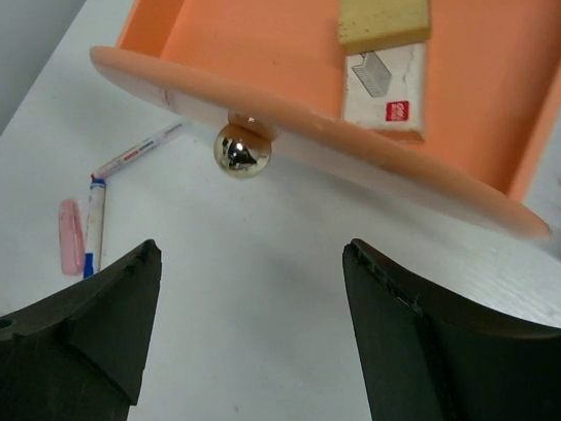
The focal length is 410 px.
With x increasing rightward, is the step dx from the image centre to the yellow sponge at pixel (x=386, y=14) positive?
Answer: Yes
Between saying the yellow sponge is on the photo's right and saying it is on the photo's left, which is accurate, the second or the first?
Answer: The first
